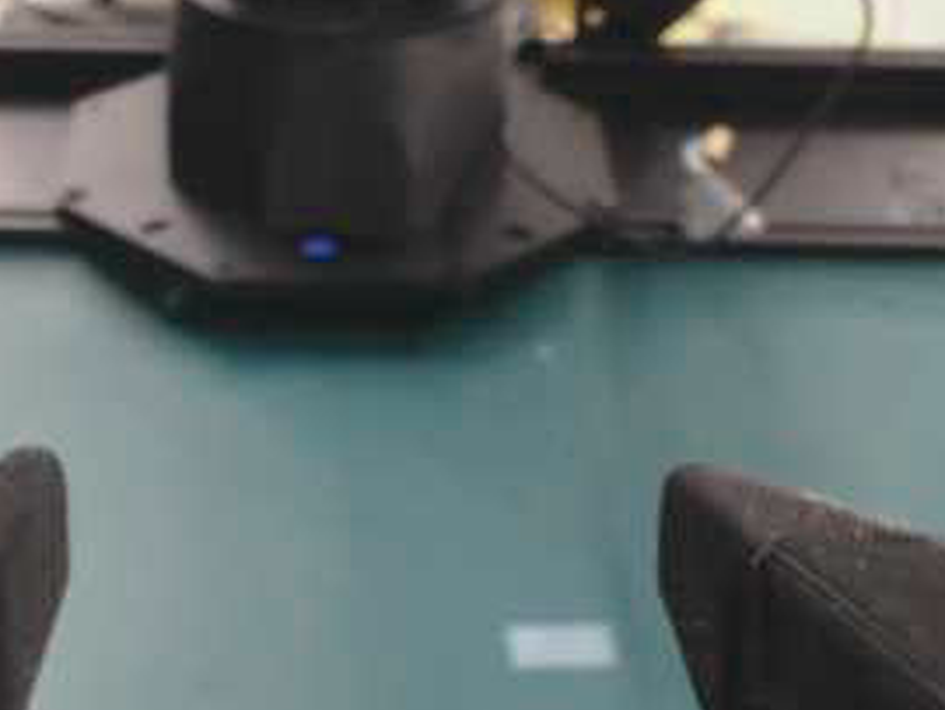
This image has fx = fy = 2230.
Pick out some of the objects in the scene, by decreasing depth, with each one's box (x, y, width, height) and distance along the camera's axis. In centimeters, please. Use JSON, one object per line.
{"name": "black plastic part", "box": [63, 63, 553, 252], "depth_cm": 82.0}
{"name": "white sticker", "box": [504, 623, 116, 49], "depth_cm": 62.2}

